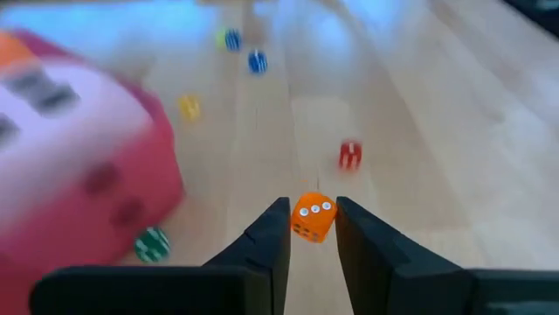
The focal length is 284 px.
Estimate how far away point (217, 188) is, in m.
0.214
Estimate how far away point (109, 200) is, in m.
0.145
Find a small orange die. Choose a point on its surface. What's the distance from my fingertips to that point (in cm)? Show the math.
Where the fingertips would meet: pixel (308, 209), depth ≈ 11.0 cm
Small orange die: pixel (313, 216), depth ≈ 10.0 cm
Ahead = object depth - fingertip depth = 10.0 - 11.0 = -1.0 cm
Right of the fingertips ≈ 0.1 cm
Down from the fingertips ≈ 0.1 cm
Total distance = sqrt(ahead^2 + right^2 + down^2) = sqrt((-1.0)^2 + 0.1^2 + 0.1^2) = 1.0 cm
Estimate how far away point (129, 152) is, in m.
0.146
